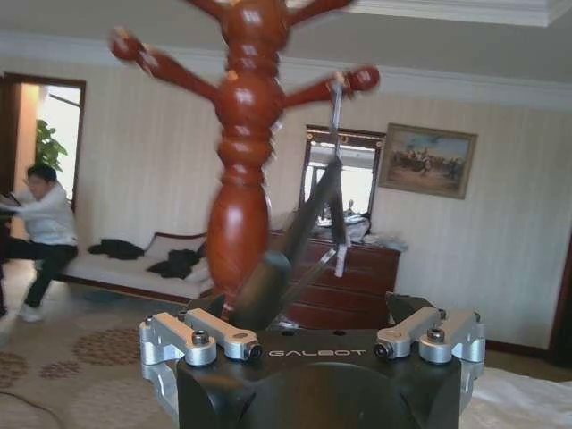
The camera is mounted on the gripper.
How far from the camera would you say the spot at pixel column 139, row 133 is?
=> 3.65m
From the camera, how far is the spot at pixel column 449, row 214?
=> 3.37m
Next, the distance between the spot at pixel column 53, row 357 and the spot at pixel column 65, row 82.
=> 2.88m
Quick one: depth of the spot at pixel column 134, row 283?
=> 2.96m
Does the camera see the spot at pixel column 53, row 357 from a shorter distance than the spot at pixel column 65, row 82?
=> Yes
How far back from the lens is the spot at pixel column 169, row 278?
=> 2.96m
